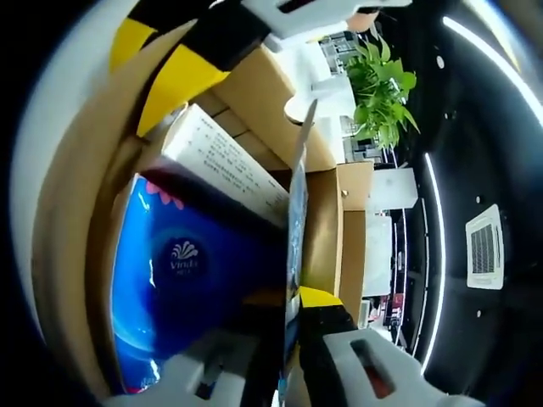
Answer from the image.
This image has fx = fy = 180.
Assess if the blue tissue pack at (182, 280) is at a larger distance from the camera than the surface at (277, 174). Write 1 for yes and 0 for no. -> 0
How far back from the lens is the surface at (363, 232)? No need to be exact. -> Approximately 28 centimetres.
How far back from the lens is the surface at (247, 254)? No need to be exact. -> Approximately 10 centimetres.
